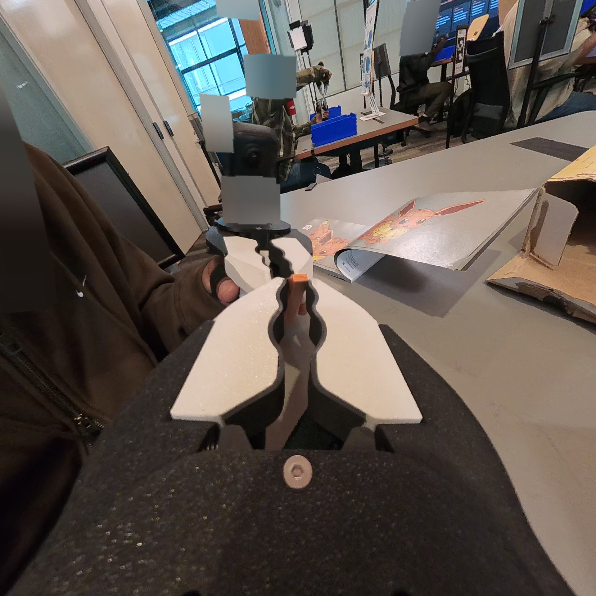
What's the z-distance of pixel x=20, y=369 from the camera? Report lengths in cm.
21.9 cm.
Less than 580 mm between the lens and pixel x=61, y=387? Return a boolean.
True
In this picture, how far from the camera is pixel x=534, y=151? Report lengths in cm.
46.8 cm.
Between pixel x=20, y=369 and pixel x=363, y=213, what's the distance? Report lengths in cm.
49.4 cm.
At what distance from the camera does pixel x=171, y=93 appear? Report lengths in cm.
317.3 cm.
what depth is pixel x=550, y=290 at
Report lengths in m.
0.206 m.
